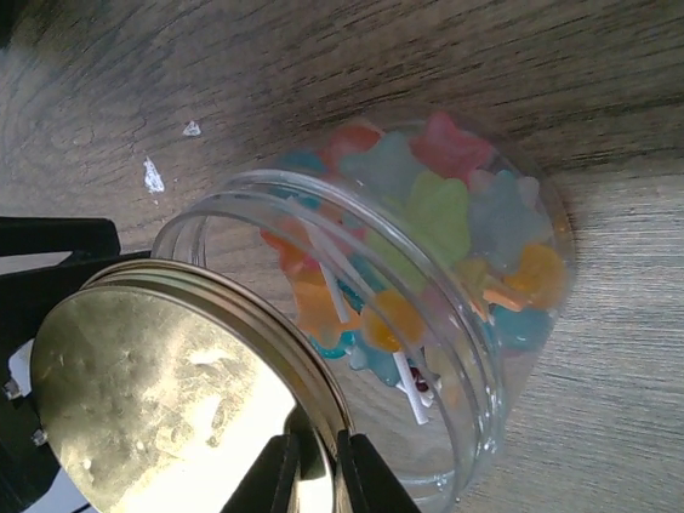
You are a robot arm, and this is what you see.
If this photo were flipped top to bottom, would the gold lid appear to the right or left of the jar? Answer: left
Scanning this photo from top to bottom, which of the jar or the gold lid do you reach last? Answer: the gold lid
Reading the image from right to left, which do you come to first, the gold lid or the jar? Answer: the jar
